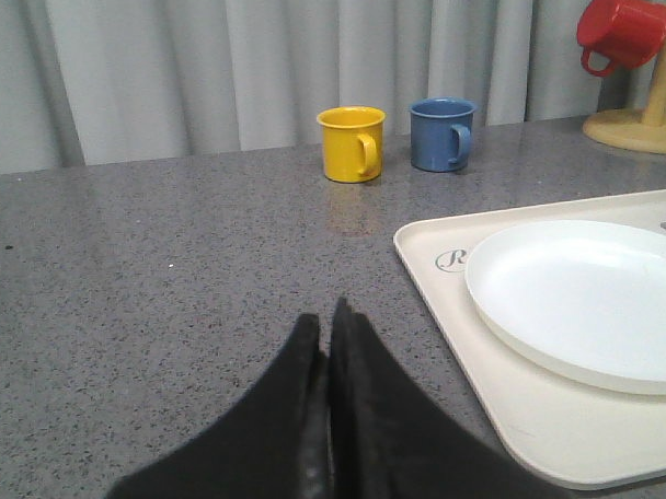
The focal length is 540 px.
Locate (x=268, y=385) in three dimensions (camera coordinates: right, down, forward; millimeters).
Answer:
(-10, 22, 88)

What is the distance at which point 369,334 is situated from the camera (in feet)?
0.349

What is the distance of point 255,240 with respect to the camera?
494 millimetres

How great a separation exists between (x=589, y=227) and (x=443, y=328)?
0.590 feet

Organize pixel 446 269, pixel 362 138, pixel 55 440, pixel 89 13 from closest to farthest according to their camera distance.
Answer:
1. pixel 55 440
2. pixel 446 269
3. pixel 362 138
4. pixel 89 13

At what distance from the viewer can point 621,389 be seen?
30.5 centimetres

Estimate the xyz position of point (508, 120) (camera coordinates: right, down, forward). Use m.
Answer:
(0.249, -0.182, 0.757)

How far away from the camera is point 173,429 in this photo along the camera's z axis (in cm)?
30.5

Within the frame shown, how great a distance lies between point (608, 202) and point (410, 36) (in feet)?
1.109

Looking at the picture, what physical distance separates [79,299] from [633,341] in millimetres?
396

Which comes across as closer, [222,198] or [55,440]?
[55,440]

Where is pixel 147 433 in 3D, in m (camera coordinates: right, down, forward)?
(-0.102, 0.102, 0.303)

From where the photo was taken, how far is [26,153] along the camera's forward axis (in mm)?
671

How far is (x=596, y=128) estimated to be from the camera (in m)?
0.688

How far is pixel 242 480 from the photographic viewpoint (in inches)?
2.41

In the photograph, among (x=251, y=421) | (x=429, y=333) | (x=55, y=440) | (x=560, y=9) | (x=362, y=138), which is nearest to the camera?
(x=251, y=421)

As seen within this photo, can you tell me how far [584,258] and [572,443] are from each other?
0.623ft

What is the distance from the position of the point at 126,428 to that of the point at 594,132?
638mm

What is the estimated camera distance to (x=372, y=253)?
46.2 cm

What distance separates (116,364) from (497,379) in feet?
0.788

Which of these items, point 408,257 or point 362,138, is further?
point 362,138

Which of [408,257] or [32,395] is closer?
[32,395]

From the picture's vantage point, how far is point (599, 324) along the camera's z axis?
0.361 m
